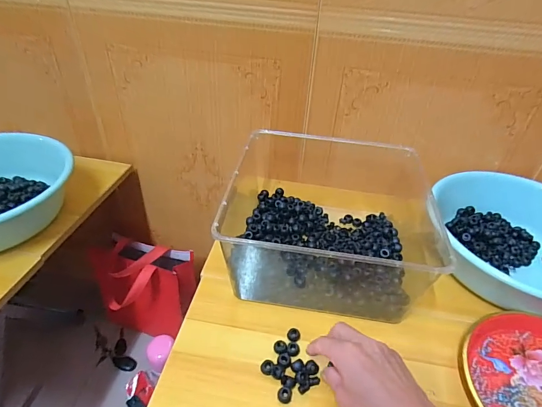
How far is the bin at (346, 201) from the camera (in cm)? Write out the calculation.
Endpoints: (210, 228), (445, 229)
Actual span ≈ 40.2 cm
Span in the image = √((445 − 210)² + (229 − 228)²) = 235 px
Focal length ≈ 350 px
Depth = focal length × actual span ÷ span in the image = 350 × 40.2 ÷ 235 = 59.9 cm
